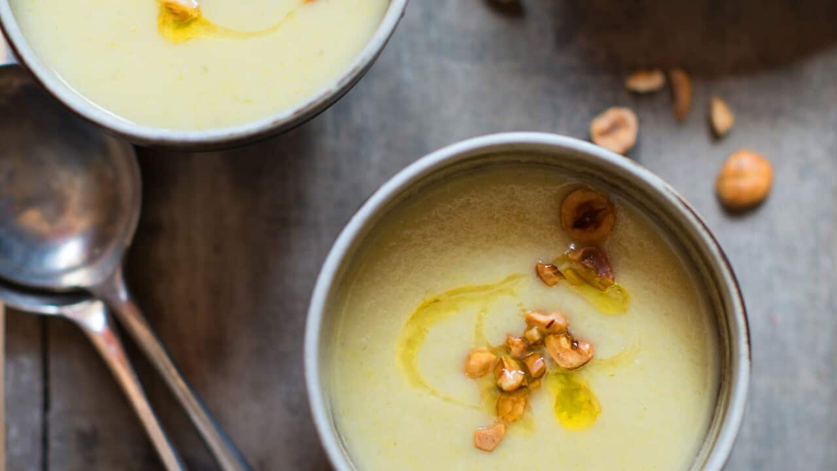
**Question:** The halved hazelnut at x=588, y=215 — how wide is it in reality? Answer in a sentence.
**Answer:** The halved hazelnut at x=588, y=215 has a width of 1.2 cm.

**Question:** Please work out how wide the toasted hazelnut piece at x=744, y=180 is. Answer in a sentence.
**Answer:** The breadth of the toasted hazelnut piece at x=744, y=180 is about 1.3 cm.

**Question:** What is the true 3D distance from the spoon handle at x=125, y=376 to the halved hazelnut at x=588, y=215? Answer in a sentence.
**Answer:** As the crow flies, the spoon handle at x=125, y=376 to the halved hazelnut at x=588, y=215 is 12.3 cm.

